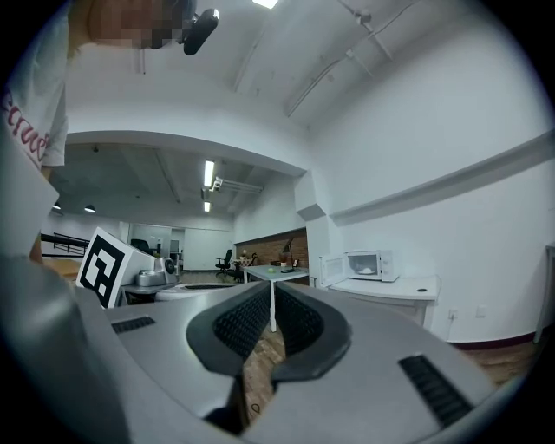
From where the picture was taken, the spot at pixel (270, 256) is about 3.17 meters away.
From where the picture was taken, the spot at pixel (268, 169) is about 3.34 meters away.
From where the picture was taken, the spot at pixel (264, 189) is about 3.64 meters away.
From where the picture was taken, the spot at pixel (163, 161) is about 2.80 meters away.
